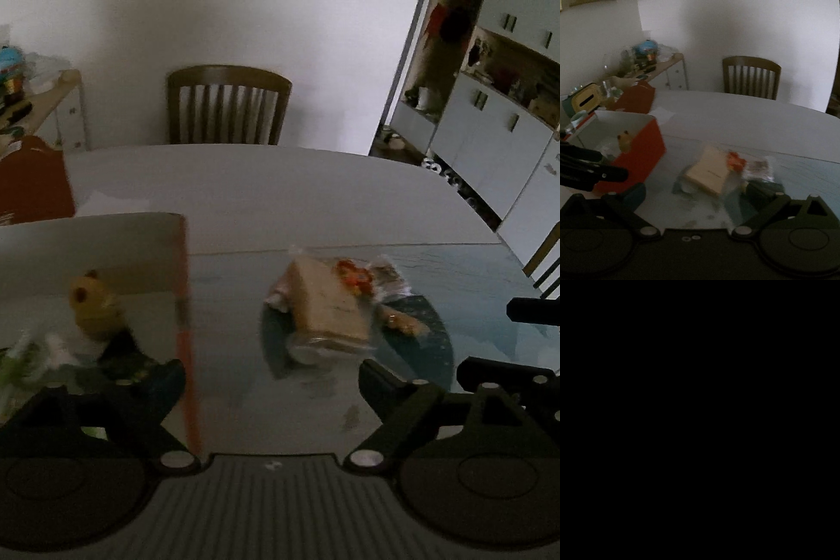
| estimated 3D distance, the box near (61, 246) to the dark packet near (125, 358) | 128mm. |
| depth at the box near (61, 246) | 262mm. |
| camera depth of the dark packet near (125, 358) | 262mm. |
| the spot at (33, 226) to the desk near (276, 190) dist | 375mm. |
| nearest to cam (the spot at (471, 47)|the spot at (241, 340)) | The spot at (241, 340). |
| the desk near (276, 190) vs the spot at (33, 226) nearer | The spot at (33, 226). |
| the spot at (286, 397) depth from viewpoint | 297mm. |
| the spot at (286, 397) / the spot at (100, 72) distance | 1221mm. |
